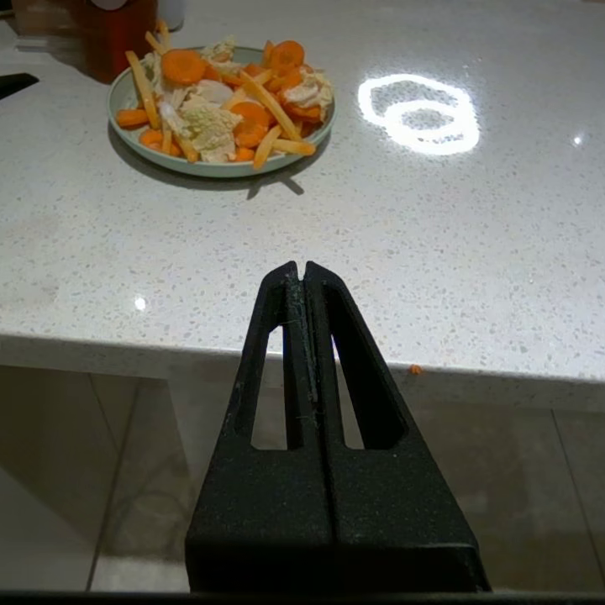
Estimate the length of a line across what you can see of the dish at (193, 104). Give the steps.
True size ≈ 19.9 cm
Endpoints: (108, 98), (334, 116)
Size in the image = √((334 - 108)² + (116 - 98)²) = 227 px
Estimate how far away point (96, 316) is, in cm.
35.1
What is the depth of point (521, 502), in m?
1.173
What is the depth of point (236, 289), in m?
0.369
